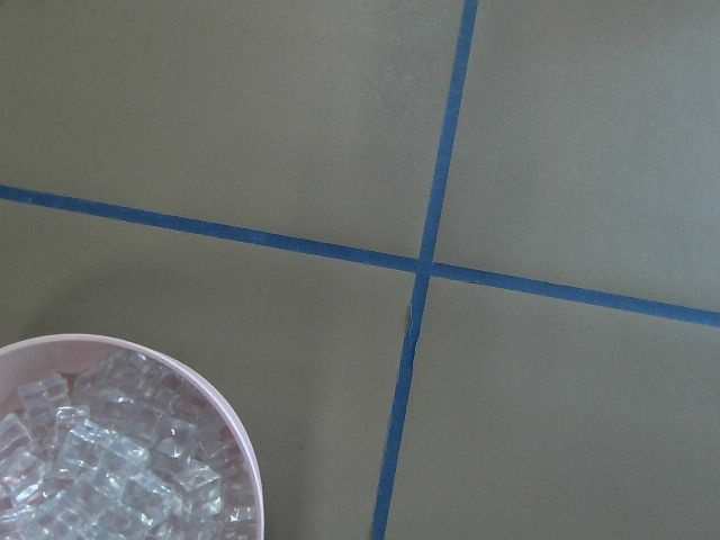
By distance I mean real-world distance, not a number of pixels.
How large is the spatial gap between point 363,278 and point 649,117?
0.240 metres

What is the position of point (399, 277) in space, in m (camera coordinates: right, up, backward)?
(0.028, -0.006, -0.373)

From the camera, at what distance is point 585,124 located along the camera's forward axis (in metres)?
0.380

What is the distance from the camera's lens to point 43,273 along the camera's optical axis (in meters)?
0.374

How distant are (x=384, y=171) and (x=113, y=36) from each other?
0.227 metres

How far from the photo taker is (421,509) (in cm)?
36.1

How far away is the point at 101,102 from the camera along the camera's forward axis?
1.258ft

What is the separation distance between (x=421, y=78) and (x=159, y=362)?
26.6cm

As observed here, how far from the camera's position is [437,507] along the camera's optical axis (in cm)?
36.1

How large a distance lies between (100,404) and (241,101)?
0.227m

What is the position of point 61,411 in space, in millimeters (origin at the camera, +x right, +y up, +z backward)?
(-185, -88, -320)

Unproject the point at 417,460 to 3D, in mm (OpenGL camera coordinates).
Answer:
(39, -134, -363)

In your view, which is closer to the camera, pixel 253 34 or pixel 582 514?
pixel 582 514

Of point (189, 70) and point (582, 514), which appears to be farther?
point (189, 70)

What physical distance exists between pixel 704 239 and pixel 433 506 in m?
0.272

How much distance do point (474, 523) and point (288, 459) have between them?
0.136 m

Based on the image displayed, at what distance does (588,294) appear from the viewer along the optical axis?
37.1 centimetres

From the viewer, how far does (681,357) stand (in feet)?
1.207

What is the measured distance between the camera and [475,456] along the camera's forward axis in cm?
36.3

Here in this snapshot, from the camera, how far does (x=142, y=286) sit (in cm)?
37.3
